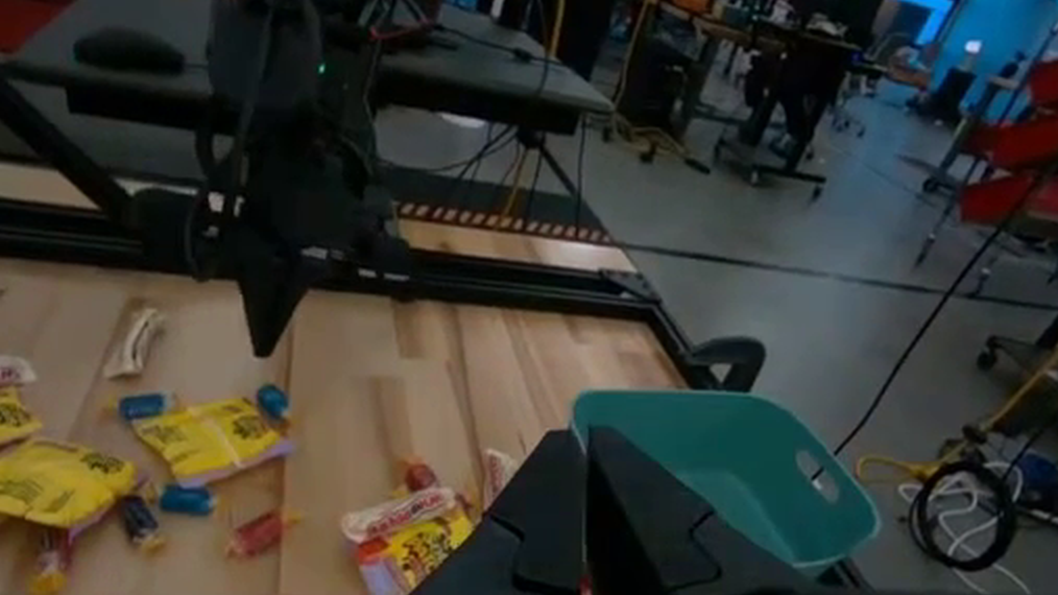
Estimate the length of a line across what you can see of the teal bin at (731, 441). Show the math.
Actual size ≈ 19.4 cm
Edges: (620, 391), (874, 536)
Apparent size = sqrt((874 - 620)^2 + (536 - 391)^2) = 292 px
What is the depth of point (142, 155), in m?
0.914
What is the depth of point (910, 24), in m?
4.771
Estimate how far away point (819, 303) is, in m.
3.146
